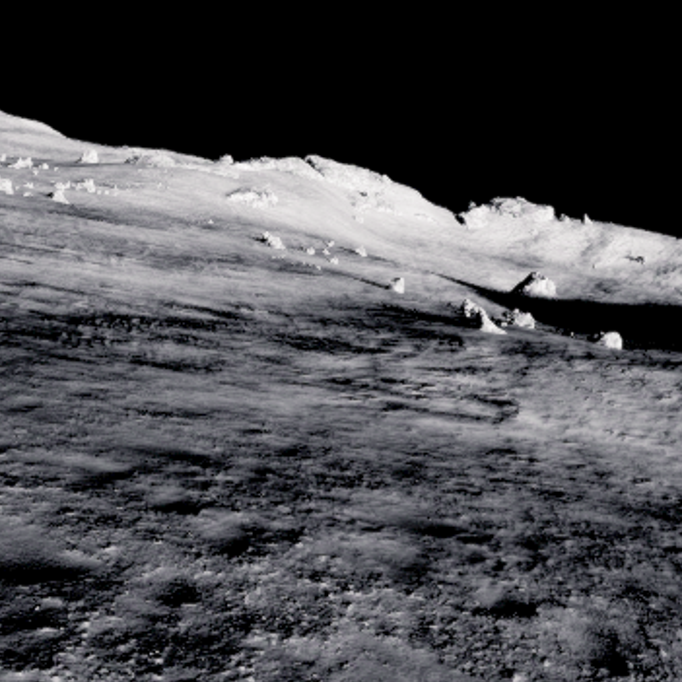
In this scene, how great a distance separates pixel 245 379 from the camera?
16311 mm

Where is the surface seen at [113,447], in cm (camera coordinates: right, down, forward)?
(-351, 164, 920)

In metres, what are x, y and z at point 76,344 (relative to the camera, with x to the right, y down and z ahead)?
(-6.89, 0.10, 15.35)

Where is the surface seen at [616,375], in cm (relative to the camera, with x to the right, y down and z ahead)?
(1098, 138, 2709)

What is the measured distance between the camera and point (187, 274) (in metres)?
35.1

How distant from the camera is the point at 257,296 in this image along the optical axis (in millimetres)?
34040

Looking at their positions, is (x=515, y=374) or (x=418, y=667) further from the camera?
(x=515, y=374)

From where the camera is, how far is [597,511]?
12453 millimetres

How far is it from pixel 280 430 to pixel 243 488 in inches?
141

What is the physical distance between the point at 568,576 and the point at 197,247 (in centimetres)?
4436

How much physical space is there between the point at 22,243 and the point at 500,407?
2549cm

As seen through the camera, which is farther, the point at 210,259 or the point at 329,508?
the point at 210,259

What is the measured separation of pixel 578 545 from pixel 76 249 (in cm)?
3094

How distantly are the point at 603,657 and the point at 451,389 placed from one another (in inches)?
573

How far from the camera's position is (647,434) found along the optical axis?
68.3 feet

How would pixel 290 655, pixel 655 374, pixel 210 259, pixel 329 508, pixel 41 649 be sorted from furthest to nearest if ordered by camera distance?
pixel 210 259 → pixel 655 374 → pixel 329 508 → pixel 290 655 → pixel 41 649

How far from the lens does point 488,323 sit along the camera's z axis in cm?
3477

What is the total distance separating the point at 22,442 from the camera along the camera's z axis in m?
8.47

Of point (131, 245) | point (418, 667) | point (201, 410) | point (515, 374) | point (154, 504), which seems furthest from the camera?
point (131, 245)

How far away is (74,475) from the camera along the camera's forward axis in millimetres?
7871

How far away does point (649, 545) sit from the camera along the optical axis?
1125 cm

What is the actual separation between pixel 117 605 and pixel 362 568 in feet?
10.0
